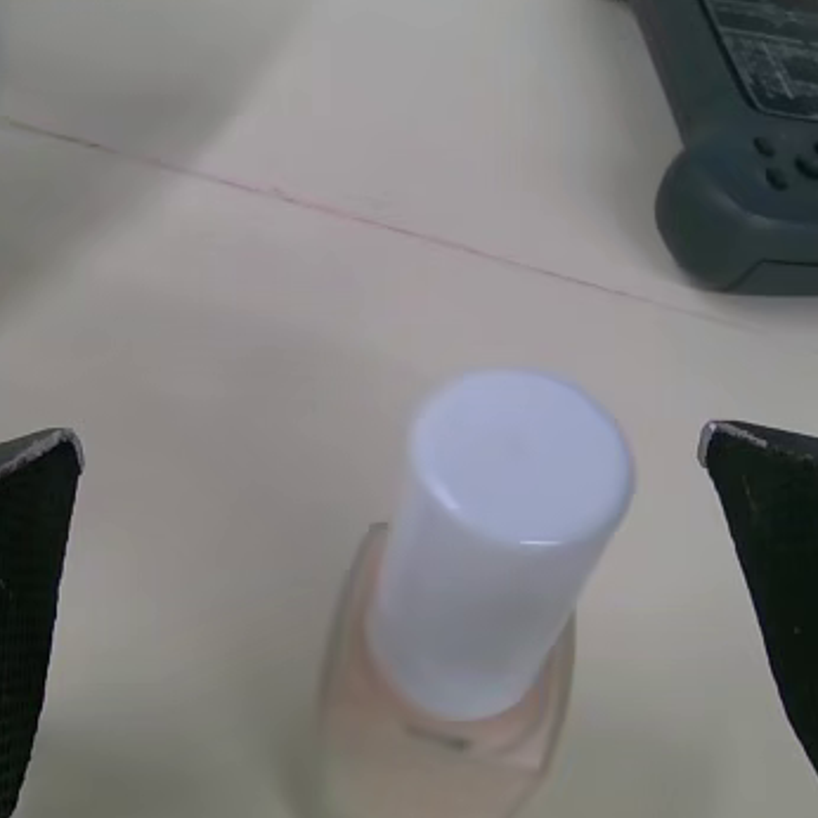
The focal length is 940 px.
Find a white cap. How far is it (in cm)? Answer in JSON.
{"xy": [518, 464], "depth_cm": 9.4}
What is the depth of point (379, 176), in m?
0.291
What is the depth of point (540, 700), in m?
0.119
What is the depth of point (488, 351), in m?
0.247
